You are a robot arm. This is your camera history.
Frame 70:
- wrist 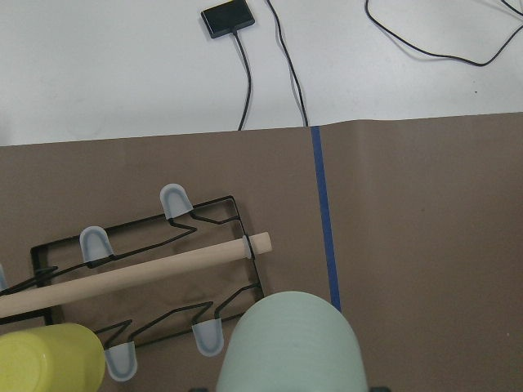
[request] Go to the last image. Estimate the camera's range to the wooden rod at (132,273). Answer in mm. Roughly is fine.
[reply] 250 millimetres
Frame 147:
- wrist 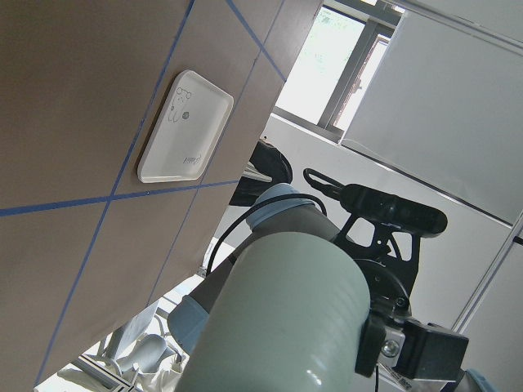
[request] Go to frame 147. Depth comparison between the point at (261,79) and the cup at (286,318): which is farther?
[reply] the point at (261,79)
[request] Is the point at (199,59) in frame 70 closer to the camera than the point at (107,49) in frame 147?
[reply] no
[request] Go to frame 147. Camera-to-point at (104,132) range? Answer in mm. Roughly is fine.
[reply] 550 millimetres
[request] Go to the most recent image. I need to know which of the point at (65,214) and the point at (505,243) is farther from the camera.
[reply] the point at (505,243)
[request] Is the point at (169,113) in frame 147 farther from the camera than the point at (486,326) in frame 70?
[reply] yes
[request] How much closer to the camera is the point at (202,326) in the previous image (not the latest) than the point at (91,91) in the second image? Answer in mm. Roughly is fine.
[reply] 213 millimetres
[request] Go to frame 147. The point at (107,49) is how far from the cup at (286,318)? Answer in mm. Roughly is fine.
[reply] 455 millimetres
